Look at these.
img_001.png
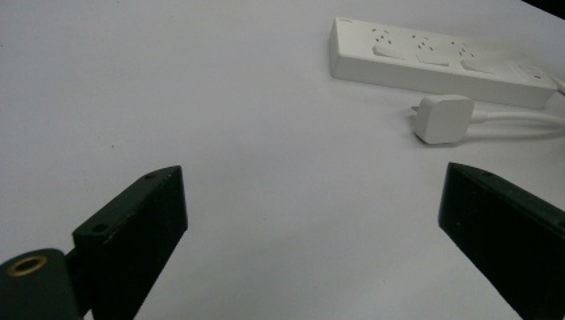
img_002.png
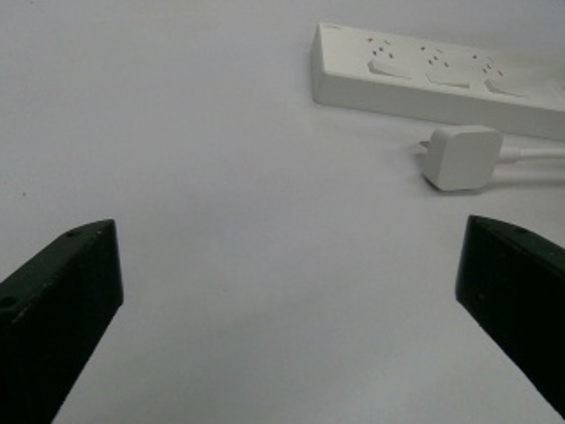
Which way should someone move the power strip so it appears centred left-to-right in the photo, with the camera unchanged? Left
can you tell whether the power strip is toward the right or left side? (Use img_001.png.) Right
